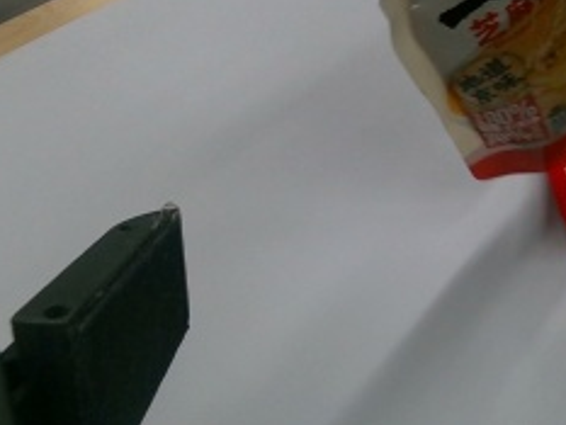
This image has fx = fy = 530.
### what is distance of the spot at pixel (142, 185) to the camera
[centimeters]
29.8 centimeters from the camera.

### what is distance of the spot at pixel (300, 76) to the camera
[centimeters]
33.9 centimeters from the camera.

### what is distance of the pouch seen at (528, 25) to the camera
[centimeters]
14.4 centimeters from the camera.

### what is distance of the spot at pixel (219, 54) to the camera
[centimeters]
36.6 centimeters from the camera.

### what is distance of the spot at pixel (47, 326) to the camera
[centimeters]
6.6 centimeters from the camera.

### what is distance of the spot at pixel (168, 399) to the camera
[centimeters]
21.9 centimeters from the camera.

